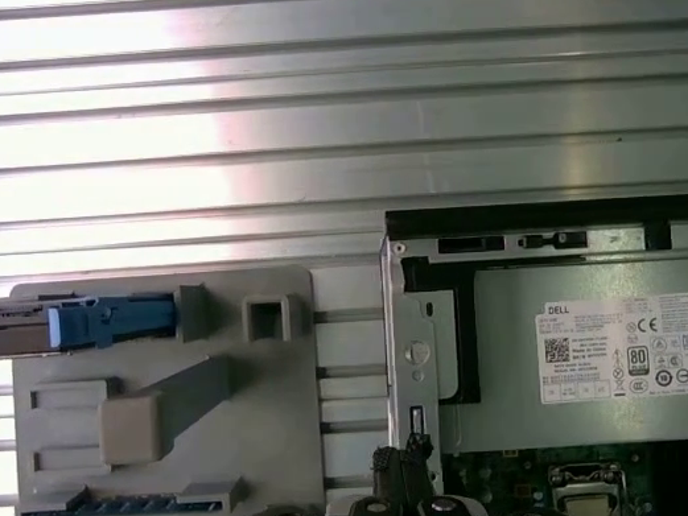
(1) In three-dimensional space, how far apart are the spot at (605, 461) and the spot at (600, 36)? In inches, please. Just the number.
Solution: 11.9
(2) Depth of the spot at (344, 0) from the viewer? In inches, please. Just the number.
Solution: 15.2
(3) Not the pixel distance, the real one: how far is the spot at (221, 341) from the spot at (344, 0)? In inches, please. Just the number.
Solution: 10.4
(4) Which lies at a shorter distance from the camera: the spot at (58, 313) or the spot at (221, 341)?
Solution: spot at (58, 313)
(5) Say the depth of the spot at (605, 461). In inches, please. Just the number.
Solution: 13.5
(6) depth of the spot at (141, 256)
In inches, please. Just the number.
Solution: 15.3
